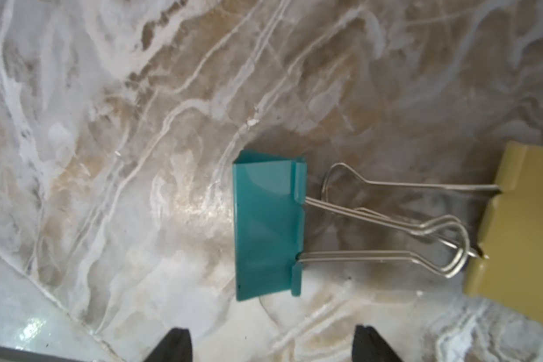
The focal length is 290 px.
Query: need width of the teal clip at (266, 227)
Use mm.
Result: 25mm.
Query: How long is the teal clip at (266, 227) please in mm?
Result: 50mm.
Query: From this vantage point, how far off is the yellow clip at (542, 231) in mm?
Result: 89mm.
